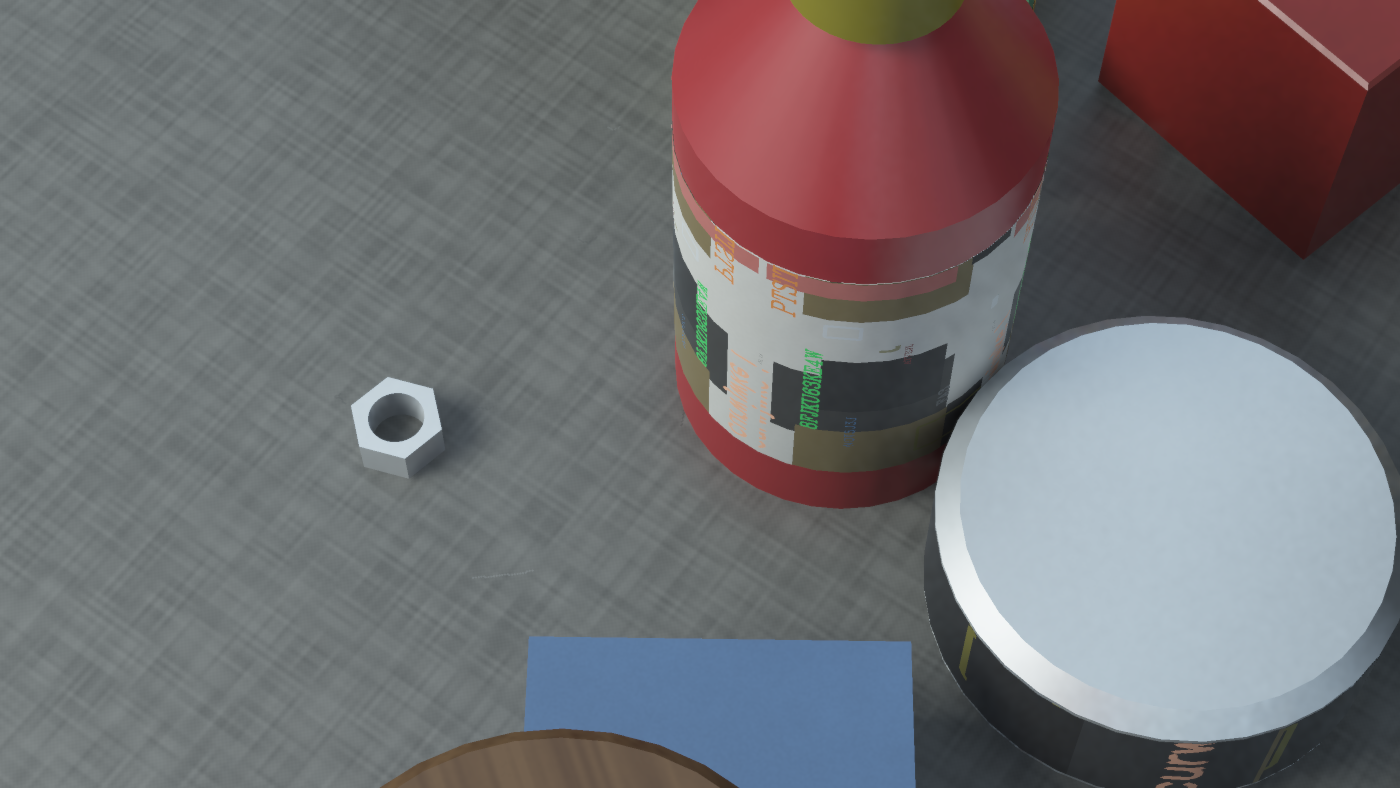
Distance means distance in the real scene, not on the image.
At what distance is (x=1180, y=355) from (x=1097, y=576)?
4.9 cm

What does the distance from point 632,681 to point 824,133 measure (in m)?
0.102

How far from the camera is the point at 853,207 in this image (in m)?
0.411

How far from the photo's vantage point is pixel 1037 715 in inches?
17.70

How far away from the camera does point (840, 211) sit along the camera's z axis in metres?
0.411

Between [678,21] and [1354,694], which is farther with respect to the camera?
[678,21]

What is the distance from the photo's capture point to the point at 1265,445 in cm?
46.2

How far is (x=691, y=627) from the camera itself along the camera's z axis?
48.2 centimetres

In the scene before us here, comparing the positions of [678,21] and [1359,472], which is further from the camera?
[678,21]

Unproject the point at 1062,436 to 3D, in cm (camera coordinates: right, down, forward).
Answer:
(6.5, 0.8, 46.3)

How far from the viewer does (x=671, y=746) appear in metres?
0.435

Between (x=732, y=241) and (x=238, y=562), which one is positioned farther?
(x=238, y=562)

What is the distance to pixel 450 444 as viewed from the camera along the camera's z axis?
19.74 inches

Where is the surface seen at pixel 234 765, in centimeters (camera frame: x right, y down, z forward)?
(-8.5, 6.8, 46.8)

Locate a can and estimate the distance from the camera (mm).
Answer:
[1163, 554], 451 mm

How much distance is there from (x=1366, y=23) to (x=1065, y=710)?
0.468 ft

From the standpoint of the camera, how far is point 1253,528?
45.3cm

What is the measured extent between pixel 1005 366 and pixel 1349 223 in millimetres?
98
